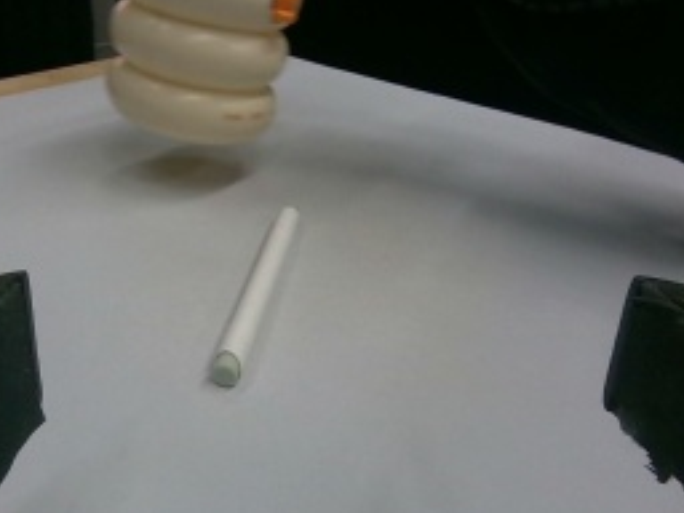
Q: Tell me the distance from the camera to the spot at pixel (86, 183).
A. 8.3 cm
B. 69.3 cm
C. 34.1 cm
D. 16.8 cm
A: C
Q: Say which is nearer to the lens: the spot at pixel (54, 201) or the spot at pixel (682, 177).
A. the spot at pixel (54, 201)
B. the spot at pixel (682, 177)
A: A
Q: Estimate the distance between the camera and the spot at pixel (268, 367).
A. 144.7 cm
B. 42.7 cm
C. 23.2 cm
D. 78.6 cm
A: C
